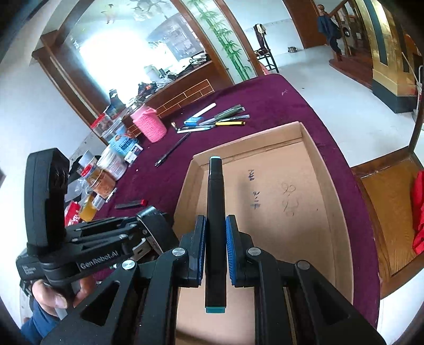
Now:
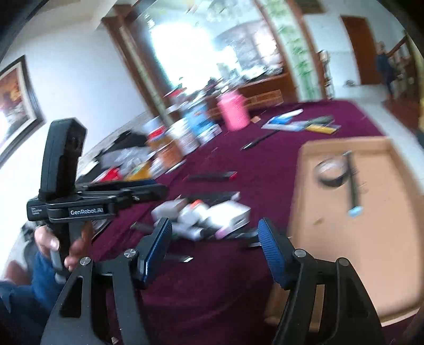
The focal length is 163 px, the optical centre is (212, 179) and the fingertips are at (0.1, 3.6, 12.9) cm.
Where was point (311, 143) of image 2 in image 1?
[200, 154]
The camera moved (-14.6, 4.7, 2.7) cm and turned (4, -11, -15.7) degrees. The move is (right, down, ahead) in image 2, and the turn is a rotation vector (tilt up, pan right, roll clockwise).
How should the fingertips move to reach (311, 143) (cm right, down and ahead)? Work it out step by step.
Same point in image 1: (200, 154)
Lens distortion: too large to triangulate
Estimated depth ≈ 26.9 cm
Right of the camera ≈ 19.1 cm
Down from the camera ≈ -6.9 cm
From the fingertips = (right, down, depth) - fingertips = (19.1, -6.9, 26.9) - (0.1, 3.6, 12.9) = (19.0, -10.5, 14.0) cm
Would the fingertips close on that exact spot? no
